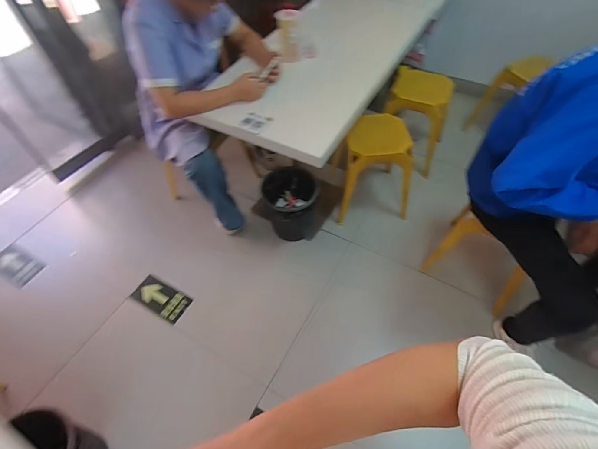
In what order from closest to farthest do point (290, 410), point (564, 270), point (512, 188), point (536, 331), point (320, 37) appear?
1. point (290, 410)
2. point (512, 188)
3. point (564, 270)
4. point (536, 331)
5. point (320, 37)

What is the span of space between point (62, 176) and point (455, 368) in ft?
7.818

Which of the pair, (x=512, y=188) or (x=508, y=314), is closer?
(x=512, y=188)

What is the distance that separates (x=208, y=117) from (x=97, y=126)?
1269 millimetres

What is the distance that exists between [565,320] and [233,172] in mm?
1581

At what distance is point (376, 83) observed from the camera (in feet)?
5.289

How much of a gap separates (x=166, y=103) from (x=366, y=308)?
1.250 m

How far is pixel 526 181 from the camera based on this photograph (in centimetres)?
81.6

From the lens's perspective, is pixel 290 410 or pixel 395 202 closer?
pixel 290 410

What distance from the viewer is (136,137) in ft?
7.405

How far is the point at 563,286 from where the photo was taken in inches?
43.92

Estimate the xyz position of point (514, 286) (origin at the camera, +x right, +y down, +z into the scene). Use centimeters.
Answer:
(80.2, 23.1, 123.7)

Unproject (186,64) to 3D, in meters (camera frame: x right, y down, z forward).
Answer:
(-0.448, -0.638, 1.325)

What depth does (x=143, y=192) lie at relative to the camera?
200.4cm

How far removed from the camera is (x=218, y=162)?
138.3cm

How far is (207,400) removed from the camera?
1.419m

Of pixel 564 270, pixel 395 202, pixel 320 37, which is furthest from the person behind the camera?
pixel 395 202

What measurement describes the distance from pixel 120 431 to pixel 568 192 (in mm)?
1747

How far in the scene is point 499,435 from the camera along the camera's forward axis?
0.666 ft

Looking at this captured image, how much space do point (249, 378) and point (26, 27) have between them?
2.340m

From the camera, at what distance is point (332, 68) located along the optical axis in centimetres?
152.1

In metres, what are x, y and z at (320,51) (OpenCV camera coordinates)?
(0.097, -0.766, 1.474)

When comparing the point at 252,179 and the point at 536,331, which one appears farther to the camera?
the point at 252,179
